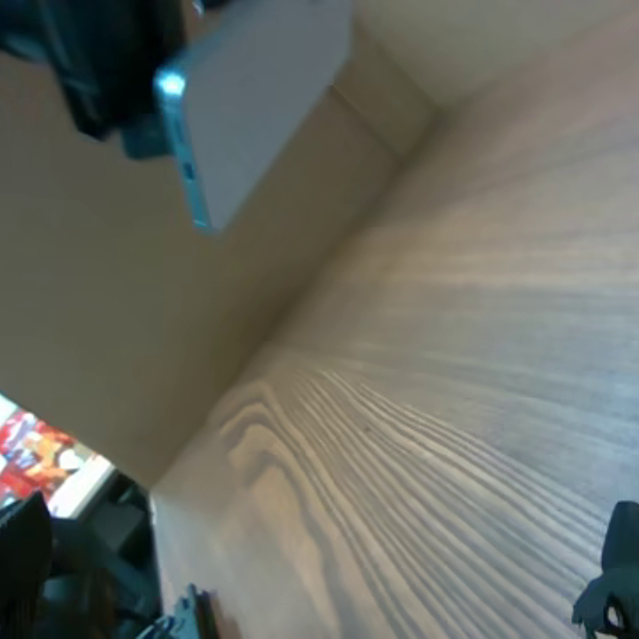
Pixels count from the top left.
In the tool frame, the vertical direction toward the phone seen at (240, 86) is up.
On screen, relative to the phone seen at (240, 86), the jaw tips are lower.
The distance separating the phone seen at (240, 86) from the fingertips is 17 centimetres.
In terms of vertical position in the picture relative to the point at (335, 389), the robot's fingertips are further down.
